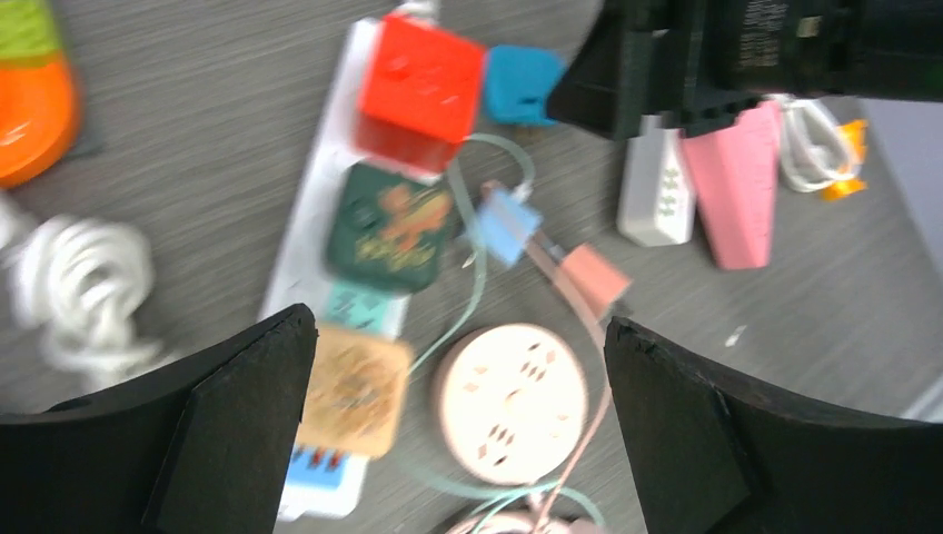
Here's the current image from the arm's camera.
### If someone meant to list the blue plug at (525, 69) and the pink triangular socket block at (732, 156) from right to left but mistakenly went left to right, which would they name first, the pink triangular socket block at (732, 156) or the blue plug?
a) the pink triangular socket block b) the blue plug
b)

### Sweeping a ruler's edge top-to-bottom across the picture, which object does it meet first, the pink triangular socket block at (732, 156) or the blue plug?
a) the pink triangular socket block b) the blue plug
b)

### Coming at the blue plug from the same side as the pink triangular socket block at (732, 156): is that the left or right in the camera image?
a) right b) left
a)

### Which of the white power strip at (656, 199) or the blue plug survives longer if the picture is cropped downward from its top?
a) the white power strip b) the blue plug
a)

### The white power strip sits toward which compass direction, west or east, if this photo was taken with the camera level and looking south?
a) west b) east
a)

